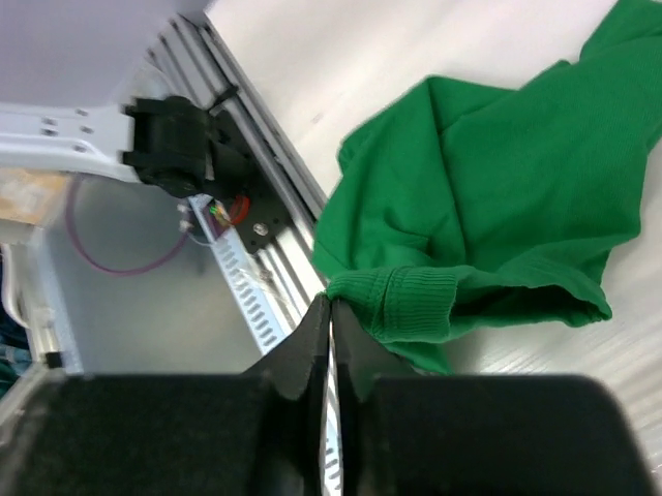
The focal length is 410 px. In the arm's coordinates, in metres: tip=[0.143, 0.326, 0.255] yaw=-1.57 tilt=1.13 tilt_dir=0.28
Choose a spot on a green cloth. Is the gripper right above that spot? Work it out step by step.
Green cloth: pixel (483, 202)
Going straight down, the gripper lands at: (474, 317)
Gap right in the image ≈ 0.019 m
Gap up in the image ≈ 0.095 m
Image right, in the arm's axes = (cos(yaw), sin(yaw)) = (cos(-1.57), sin(-1.57)) = (0.001, -1.000)
Image up, in the arm's axes = (-sin(yaw), cos(yaw)) = (1.000, 0.001)
Move = gap right * image right + gap up * image up = 0.019 * (0.001, -1.000) + 0.095 * (1.000, 0.001) = (0.095, -0.019) m
Target = tip + move = (0.143, 0.326) + (0.095, -0.019) = (0.238, 0.307) m
Distance to move = sqrt(0.095^2 + (-0.019)^2) = 0.097 m
Lined up (within 0.02 m)? 0.097 >= 0.02, so no
